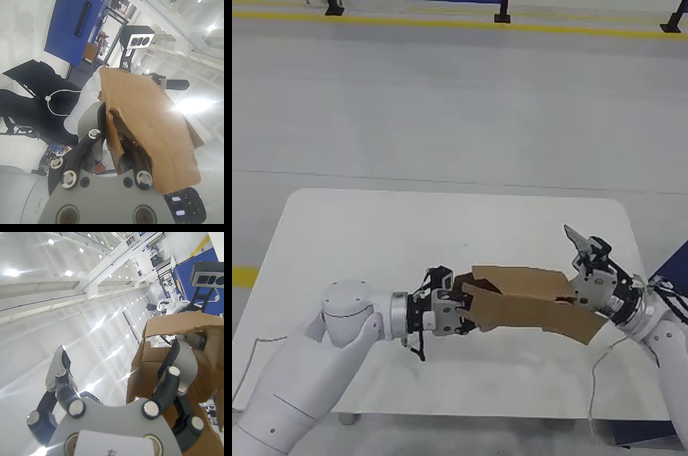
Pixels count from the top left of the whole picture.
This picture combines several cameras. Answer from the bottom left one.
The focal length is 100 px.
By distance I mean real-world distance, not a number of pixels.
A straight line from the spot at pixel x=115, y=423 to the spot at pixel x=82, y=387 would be 13.3 feet long.
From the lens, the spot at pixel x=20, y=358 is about 8.5 feet away.
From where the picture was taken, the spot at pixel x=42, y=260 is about 9.6 feet away.
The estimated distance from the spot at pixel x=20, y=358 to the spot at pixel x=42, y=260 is 10.0 feet.
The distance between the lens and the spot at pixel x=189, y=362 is 0.3 feet.
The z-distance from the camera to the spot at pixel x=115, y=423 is 0.2 feet.
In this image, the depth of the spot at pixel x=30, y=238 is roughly 8.6 feet.
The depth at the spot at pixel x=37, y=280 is 9.2 feet.
